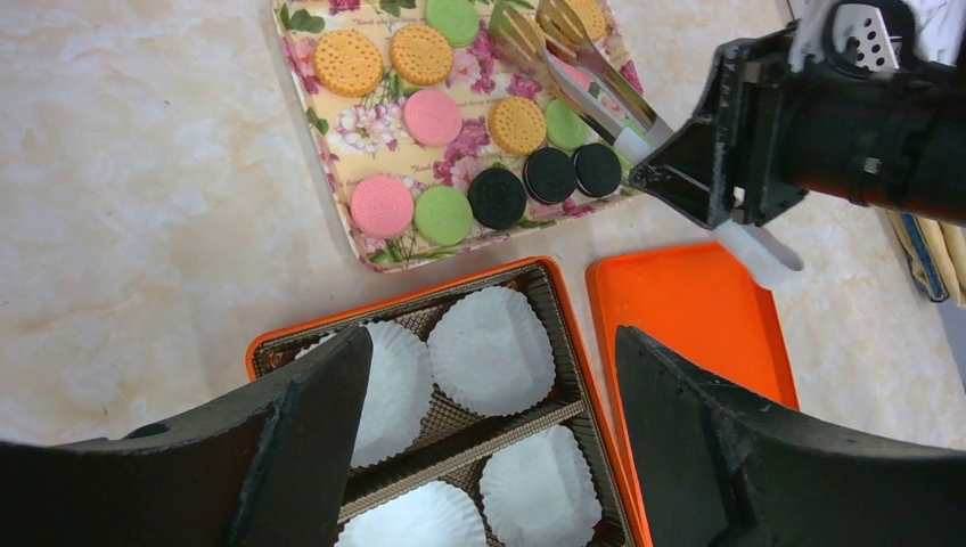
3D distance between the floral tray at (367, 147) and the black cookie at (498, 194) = 10 centimeters
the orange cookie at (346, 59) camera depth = 35 centimeters
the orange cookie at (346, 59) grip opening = 5 centimeters
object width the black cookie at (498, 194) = 5 centimeters
